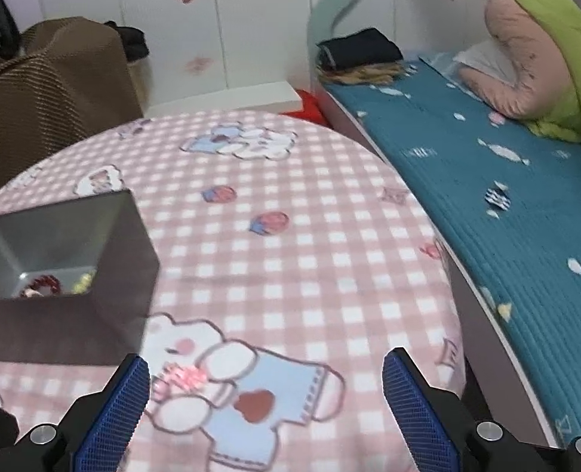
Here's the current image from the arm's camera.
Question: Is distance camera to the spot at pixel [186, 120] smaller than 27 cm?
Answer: No

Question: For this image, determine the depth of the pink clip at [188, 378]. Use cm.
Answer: 19.6 cm

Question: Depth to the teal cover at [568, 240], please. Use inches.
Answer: 26.3 in

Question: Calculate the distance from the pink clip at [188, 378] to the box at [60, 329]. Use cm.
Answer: 8.1 cm

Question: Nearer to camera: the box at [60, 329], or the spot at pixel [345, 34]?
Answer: The box at [60, 329]

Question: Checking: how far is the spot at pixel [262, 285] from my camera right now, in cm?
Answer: 24.9 cm

